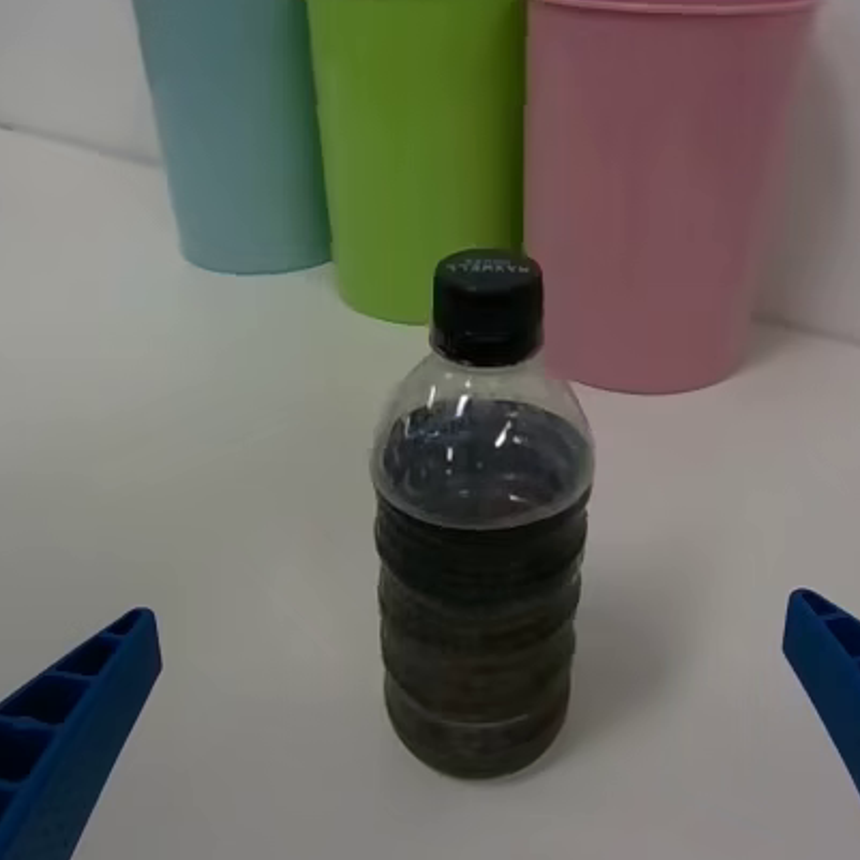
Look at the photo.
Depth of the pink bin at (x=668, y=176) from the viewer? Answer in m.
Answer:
0.45 metres
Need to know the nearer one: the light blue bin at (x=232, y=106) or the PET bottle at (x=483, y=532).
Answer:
the PET bottle
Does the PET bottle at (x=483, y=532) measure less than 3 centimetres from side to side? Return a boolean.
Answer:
false
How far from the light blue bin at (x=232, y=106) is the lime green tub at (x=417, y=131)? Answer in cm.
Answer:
16 centimetres
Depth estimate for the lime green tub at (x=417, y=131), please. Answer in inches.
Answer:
21 inches
